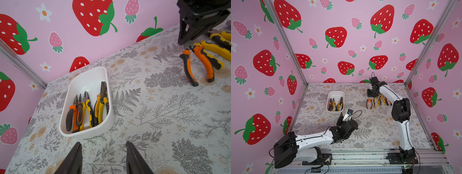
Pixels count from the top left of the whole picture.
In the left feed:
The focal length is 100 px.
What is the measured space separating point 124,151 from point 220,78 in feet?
0.94

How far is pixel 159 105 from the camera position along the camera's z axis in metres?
0.27

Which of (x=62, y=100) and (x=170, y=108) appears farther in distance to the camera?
(x=62, y=100)

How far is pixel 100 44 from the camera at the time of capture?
532mm

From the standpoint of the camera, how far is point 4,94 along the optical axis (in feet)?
1.34

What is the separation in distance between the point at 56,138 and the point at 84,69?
13.84 inches

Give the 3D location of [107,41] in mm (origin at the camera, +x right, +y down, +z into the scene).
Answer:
(-45, -229, 526)

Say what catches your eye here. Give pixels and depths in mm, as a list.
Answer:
- orange-handled pliers (204, 60): 255 mm
- table (166, 120): 242 mm

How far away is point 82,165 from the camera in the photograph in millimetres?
235

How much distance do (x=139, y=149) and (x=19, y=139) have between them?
54.6 cm

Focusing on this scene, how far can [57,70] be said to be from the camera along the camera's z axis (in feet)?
1.92

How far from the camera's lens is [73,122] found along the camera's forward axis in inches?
11.28

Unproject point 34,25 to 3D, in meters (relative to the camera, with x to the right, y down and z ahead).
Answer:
(-0.389, -0.275, 0.438)

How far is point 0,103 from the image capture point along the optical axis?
1.271 feet

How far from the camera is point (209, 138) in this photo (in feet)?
0.65

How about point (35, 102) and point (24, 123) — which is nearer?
point (24, 123)

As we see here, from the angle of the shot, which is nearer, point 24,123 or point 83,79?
point 83,79

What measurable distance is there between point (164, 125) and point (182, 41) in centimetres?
20.1
